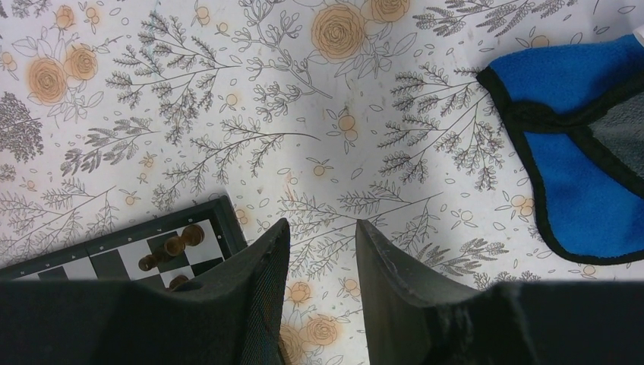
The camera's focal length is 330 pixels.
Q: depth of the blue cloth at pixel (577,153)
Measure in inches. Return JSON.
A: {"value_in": 8.0}
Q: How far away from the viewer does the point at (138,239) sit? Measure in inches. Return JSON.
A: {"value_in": 11.0}
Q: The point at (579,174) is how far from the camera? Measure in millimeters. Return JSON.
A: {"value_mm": 205}
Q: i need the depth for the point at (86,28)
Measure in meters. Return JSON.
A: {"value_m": 0.271}
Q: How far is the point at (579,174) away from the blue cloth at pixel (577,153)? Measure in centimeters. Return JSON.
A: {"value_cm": 1.3}
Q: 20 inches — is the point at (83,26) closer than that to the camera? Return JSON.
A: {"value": true}
